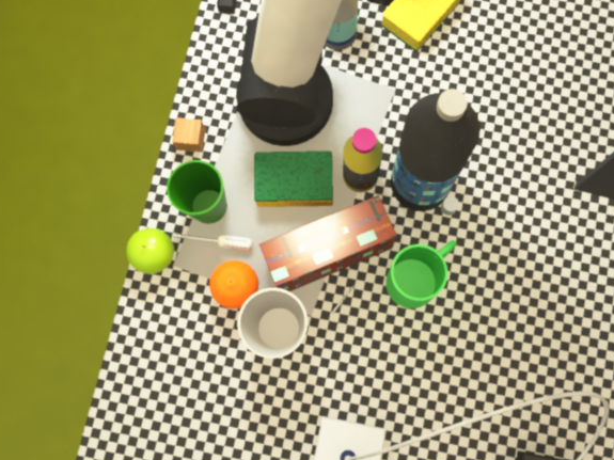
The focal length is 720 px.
Estimate how far the block at (189, 135) lies from the point at (353, 178) in the physical scene. Use a full sentence.
The 3D distance between the point at (353, 178) and the block at (189, 135) comes to 248 millimeters.

Depth to the sponge at (293, 178), please. Use a full sentence.
The camera sees the sponge at (293, 178) at a depth of 1023 millimeters.

Need to know the nearer one: the block at (189, 135) or the point at (110, 319). Use a full sentence.
Comparing the block at (189, 135) and the point at (110, 319), the smaller distance from the camera belongs to the block at (189, 135).

